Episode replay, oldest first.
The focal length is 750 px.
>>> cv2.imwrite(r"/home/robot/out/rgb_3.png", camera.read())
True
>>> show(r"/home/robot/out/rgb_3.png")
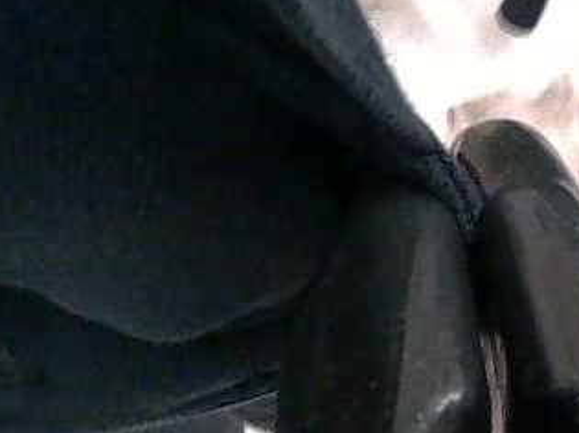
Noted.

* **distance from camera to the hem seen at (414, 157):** 0.073 m.
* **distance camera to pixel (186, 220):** 0.077 m.
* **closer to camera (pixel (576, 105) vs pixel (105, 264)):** Pixel (105, 264).
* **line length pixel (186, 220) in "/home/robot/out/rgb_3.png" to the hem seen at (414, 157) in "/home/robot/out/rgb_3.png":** 0.024 m.
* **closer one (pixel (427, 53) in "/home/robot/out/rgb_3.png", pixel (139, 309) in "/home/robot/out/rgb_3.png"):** Pixel (139, 309) in "/home/robot/out/rgb_3.png".
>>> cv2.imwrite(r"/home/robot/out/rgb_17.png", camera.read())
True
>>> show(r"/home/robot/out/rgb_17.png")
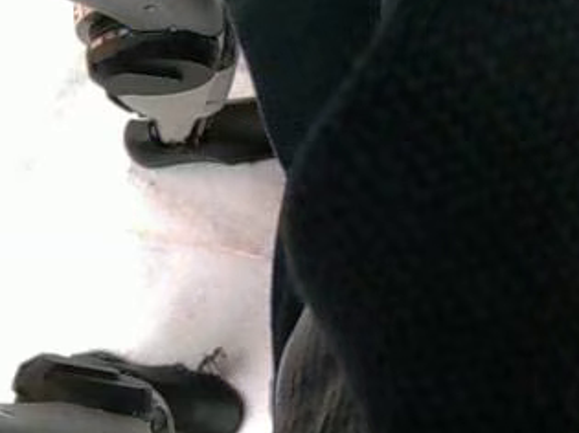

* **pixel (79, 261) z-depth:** 0.777 m.
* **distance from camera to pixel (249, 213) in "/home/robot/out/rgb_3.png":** 0.080 m.
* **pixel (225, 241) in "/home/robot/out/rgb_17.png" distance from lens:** 0.758 m.
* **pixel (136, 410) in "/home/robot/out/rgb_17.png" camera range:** 0.438 m.
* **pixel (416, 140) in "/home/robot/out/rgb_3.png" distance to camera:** 0.073 m.
